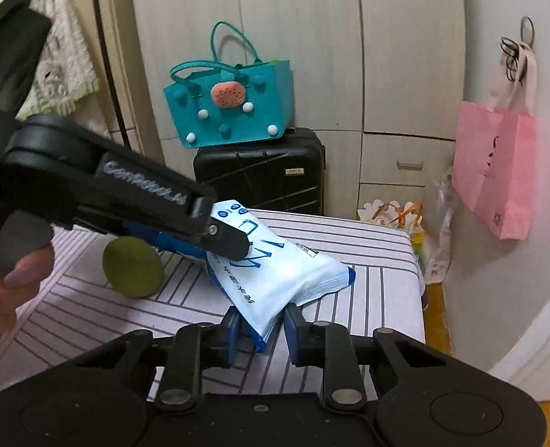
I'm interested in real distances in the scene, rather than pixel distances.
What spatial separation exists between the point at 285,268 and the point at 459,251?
3.081 feet

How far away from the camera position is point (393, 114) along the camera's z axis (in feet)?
2.756

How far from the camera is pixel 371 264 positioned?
0.647 feet

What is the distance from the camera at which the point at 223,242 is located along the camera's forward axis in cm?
14.5

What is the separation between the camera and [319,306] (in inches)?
6.52

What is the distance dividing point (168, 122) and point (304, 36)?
1.761 ft

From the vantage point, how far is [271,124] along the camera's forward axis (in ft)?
2.381

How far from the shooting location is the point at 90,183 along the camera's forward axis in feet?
0.235

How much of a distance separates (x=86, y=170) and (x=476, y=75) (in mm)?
999

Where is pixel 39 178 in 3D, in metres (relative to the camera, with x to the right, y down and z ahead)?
(-0.069, -0.015, 0.064)

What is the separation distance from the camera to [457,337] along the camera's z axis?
2.520ft

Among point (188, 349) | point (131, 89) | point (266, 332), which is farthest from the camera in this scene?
point (131, 89)

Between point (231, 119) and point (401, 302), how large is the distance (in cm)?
67.0

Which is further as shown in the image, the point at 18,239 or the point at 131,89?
the point at 131,89

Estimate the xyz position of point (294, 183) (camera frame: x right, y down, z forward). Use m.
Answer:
(0.053, -0.107, 0.774)

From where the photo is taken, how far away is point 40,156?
6.1 cm

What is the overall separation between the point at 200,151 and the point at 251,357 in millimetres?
722

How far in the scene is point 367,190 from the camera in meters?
1.014

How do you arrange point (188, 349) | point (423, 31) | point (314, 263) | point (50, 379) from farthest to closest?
point (423, 31)
point (314, 263)
point (188, 349)
point (50, 379)

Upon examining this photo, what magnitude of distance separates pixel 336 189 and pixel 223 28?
66.7 centimetres

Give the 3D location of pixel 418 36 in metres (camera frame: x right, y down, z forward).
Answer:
(0.439, -0.578, 0.673)

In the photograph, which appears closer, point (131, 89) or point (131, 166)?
point (131, 166)

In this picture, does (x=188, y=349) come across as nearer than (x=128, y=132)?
Yes
